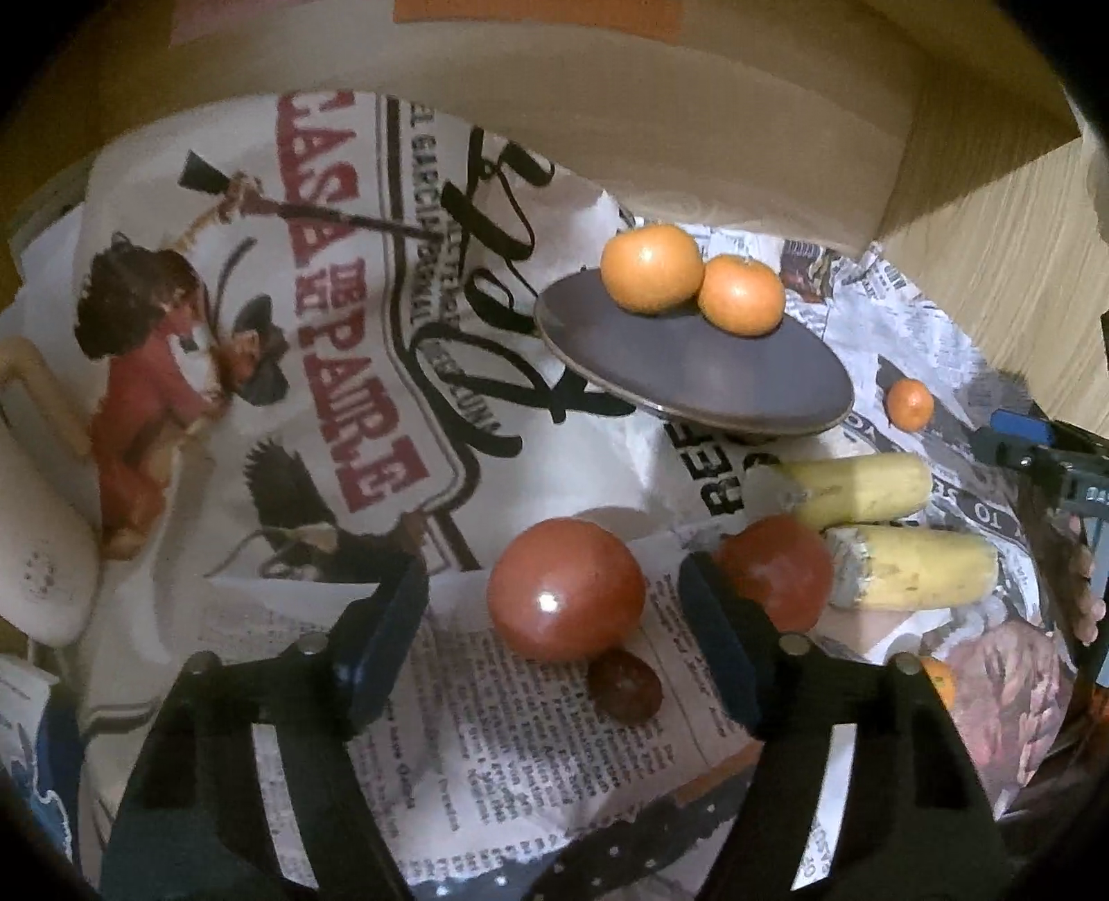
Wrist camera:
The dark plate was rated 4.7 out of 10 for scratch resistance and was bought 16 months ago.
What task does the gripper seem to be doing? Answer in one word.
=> Grasping
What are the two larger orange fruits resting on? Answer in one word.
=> Plate
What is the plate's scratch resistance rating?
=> 4.7 out of 10
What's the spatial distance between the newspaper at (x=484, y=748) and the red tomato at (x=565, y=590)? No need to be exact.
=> 0.06 m
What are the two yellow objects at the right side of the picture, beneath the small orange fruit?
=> They look like two short yellow cylindrical pieces, possibly cut corn cobs.
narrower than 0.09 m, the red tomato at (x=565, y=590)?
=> yes
